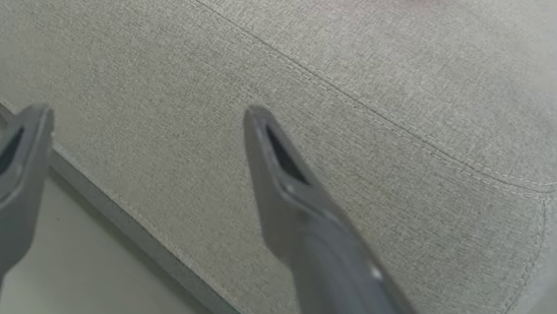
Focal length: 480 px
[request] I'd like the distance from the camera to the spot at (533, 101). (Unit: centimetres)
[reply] The spot at (533, 101) sits about 39.7 centimetres away.
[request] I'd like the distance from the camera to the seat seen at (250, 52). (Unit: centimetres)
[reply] The seat seen at (250, 52) sits about 35.0 centimetres away.
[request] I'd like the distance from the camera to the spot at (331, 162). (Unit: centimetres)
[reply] The spot at (331, 162) sits about 34.6 centimetres away.
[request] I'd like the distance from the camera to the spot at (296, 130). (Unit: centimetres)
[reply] The spot at (296, 130) sits about 34.7 centimetres away.
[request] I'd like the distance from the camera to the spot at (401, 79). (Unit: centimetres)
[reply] The spot at (401, 79) sits about 35.7 centimetres away.
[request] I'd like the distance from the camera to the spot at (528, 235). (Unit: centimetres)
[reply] The spot at (528, 235) sits about 35.0 centimetres away.
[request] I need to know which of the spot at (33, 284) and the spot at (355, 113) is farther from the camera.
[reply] The spot at (33, 284) is the farther one.
